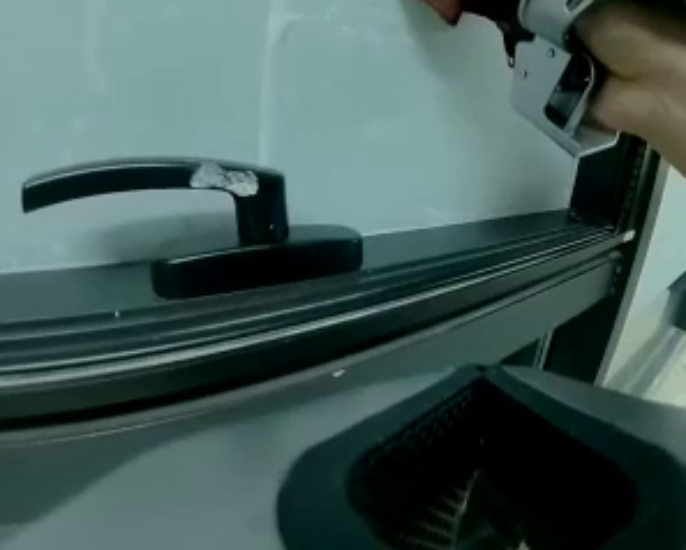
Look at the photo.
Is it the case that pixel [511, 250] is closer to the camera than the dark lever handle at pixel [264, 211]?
No
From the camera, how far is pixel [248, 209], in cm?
That's 18.8 cm.
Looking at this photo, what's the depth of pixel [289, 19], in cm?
About 18.8 cm from the camera.
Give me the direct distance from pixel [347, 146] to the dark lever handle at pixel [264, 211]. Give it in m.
Roughly 0.087 m in a straight line.
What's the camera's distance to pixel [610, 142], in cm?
Roughly 16.1 cm.
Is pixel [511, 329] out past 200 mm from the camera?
Yes
